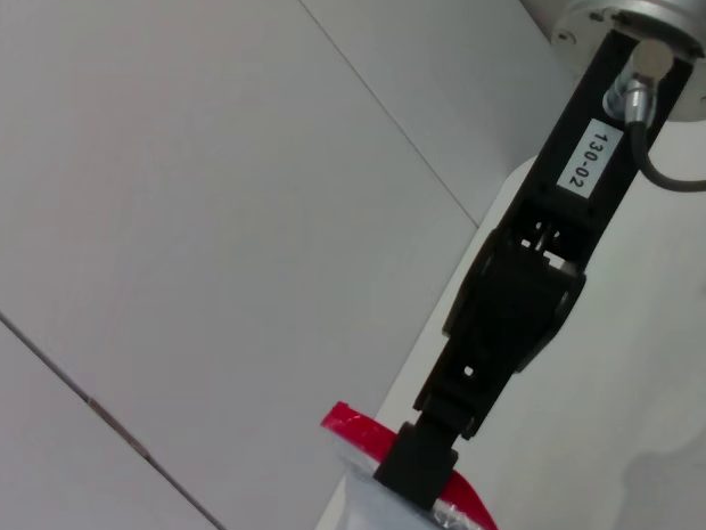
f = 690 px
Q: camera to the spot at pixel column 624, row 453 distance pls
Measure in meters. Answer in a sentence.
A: From the viewpoint of this photo, the spot at pixel column 624, row 453 is 0.311 meters away.
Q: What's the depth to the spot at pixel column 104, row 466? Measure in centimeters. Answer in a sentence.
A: The camera sees the spot at pixel column 104, row 466 at a depth of 36.8 centimeters.
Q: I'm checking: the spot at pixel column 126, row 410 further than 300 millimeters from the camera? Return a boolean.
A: True
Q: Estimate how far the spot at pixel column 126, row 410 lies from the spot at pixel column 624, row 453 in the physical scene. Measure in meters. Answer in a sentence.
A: The direct distance between the spot at pixel column 624, row 453 and the spot at pixel column 126, row 410 works out to 0.255 meters.
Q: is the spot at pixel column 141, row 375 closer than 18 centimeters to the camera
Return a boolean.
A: False
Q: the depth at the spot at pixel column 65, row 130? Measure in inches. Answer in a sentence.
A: From where the picture was taken, the spot at pixel column 65, row 130 is about 15.9 inches away.
